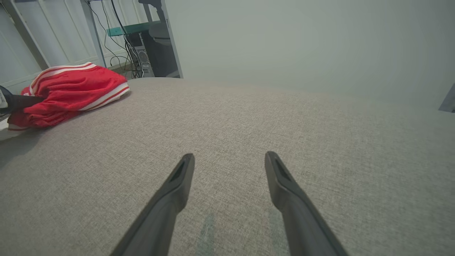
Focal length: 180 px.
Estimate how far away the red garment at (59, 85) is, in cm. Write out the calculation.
True size ≈ 8.8 cm
Edges: (52, 67), (72, 117)
Size in pixels = √((72 - 52)² + (117 - 67)²) = 54 px
Depth = focal length × true size / size in pixels = 180 × 8.8 / 54 = 29.3 cm
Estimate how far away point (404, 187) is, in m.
0.13
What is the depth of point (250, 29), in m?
0.59
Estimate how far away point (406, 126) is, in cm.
19.3
